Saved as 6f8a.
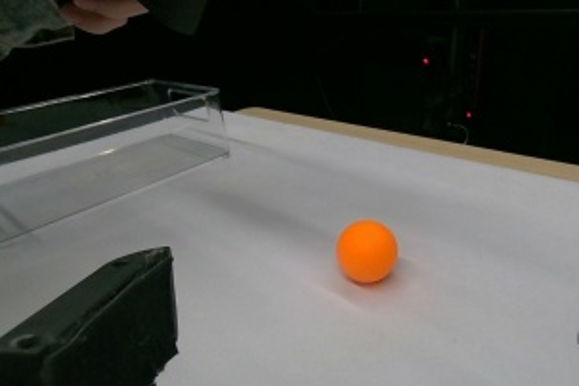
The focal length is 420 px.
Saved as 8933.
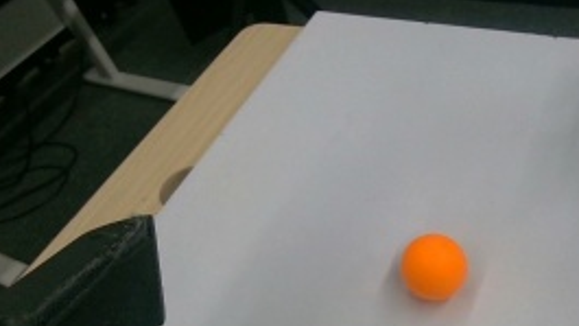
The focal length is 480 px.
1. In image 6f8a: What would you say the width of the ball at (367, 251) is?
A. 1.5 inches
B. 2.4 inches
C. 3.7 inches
A
